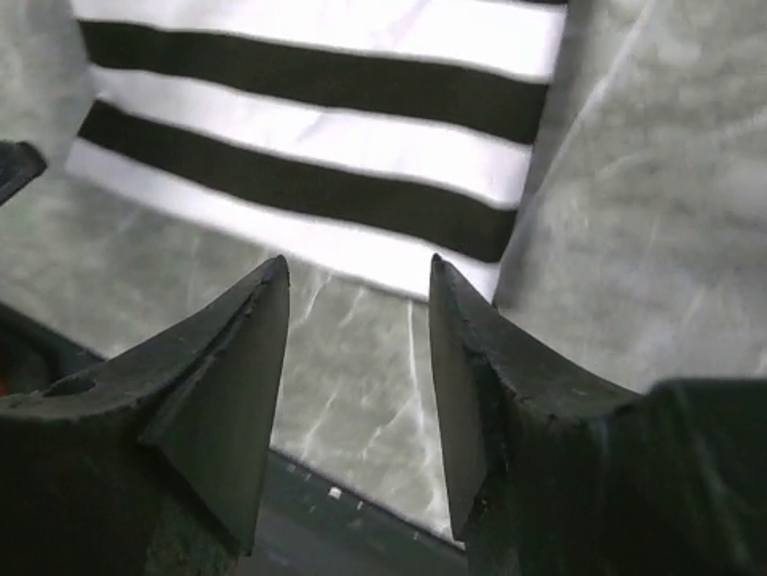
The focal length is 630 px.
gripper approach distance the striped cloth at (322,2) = 0.091 m.
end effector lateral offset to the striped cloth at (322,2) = 0.013 m left.
